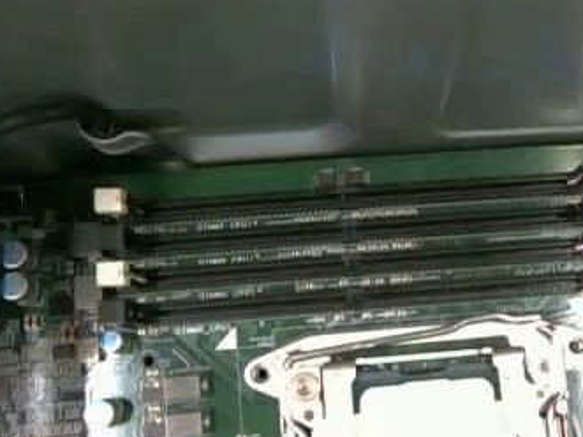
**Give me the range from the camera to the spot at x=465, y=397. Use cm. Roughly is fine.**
19 centimetres

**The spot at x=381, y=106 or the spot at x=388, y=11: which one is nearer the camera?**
the spot at x=388, y=11

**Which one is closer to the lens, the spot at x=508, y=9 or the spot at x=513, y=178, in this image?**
the spot at x=508, y=9

